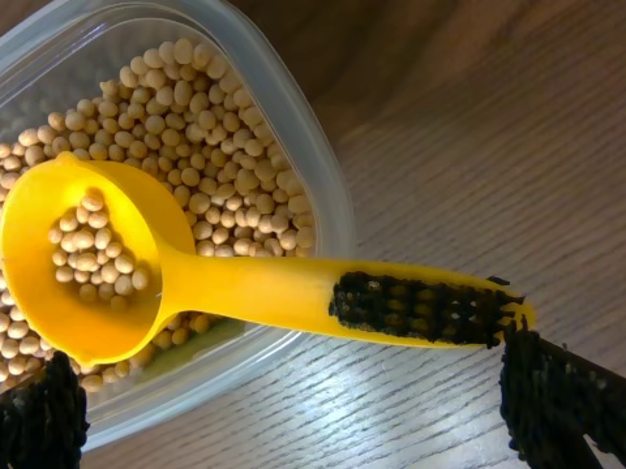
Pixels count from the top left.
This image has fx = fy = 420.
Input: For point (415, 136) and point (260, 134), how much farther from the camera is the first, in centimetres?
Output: 4.2cm
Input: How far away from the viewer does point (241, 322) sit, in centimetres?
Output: 13.6cm
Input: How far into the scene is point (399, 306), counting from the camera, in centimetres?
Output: 11.3cm
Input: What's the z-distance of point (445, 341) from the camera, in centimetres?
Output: 11.3cm
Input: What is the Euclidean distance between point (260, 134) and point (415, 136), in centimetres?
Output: 7.3cm
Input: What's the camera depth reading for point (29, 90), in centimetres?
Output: 12.3cm
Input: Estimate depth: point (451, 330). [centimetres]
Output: 11.2cm
